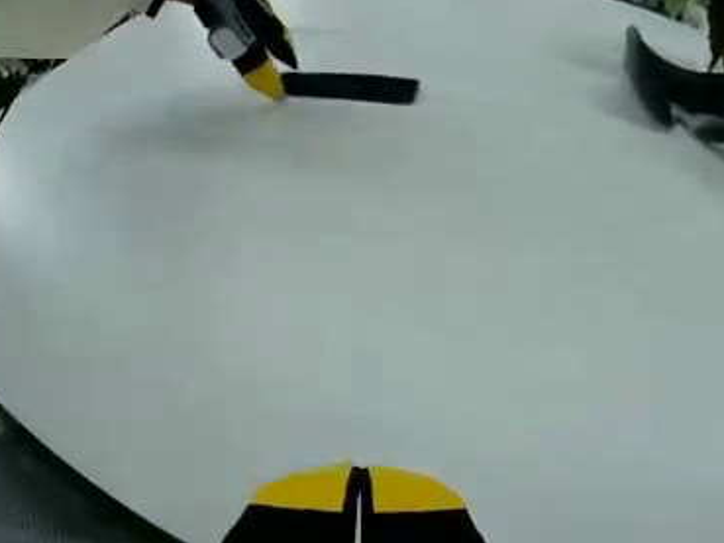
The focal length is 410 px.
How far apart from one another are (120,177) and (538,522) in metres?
0.402

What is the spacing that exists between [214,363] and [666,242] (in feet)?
1.014

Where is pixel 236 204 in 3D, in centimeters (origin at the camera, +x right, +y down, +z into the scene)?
(-9.1, -4.8, 28.8)

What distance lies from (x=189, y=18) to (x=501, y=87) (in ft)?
2.167

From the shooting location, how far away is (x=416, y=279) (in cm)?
23.6

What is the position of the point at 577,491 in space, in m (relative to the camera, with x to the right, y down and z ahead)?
(0.100, 0.102, 0.154)

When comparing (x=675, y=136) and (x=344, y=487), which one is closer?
(x=344, y=487)

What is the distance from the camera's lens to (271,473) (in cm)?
17.2

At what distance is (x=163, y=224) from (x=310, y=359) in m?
0.162

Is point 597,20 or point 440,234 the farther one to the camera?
point 597,20

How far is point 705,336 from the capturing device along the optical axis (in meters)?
0.192

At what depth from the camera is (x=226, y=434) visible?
0.184 metres

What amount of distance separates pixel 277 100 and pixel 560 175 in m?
0.273

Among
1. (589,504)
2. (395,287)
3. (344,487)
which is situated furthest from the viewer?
(395,287)

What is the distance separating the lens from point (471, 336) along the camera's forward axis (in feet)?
0.692

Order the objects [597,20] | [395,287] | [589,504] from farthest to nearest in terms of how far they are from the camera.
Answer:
[597,20], [395,287], [589,504]

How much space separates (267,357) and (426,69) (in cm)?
35.3

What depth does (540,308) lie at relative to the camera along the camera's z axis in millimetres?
217

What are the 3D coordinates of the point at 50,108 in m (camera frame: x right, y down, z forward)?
(-0.501, -0.261, 0.488)

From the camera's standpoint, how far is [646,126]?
1.097 feet

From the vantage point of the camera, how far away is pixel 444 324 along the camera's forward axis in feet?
0.711

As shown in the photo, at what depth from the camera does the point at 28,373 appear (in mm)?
205

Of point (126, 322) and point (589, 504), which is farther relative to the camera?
point (126, 322)
